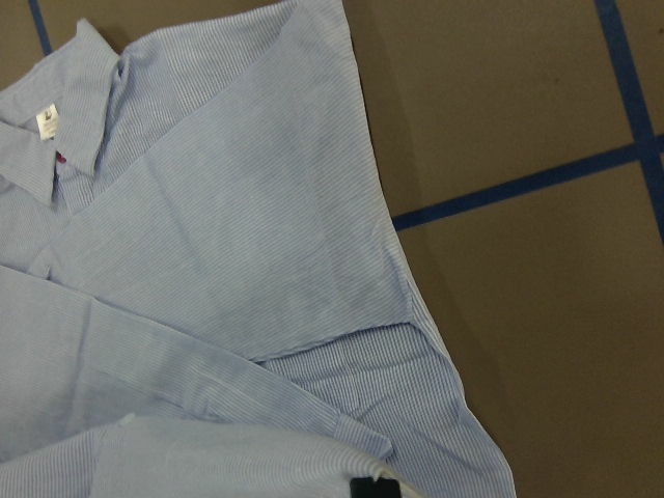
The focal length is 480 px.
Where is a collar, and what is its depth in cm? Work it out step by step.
Pixel: (73, 80)
Edges: (35, 196), (65, 44)
Size in pixels = √((65 − 35)² + (196 − 44)²) = 155 px
Real size ≈ 13.3 cm
Depth = focal length × real size ÷ size in pixels = 480 × 13.3 ÷ 155 = 41.2 cm
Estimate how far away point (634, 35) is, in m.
0.259
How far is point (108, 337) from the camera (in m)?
0.414
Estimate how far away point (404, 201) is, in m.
0.315
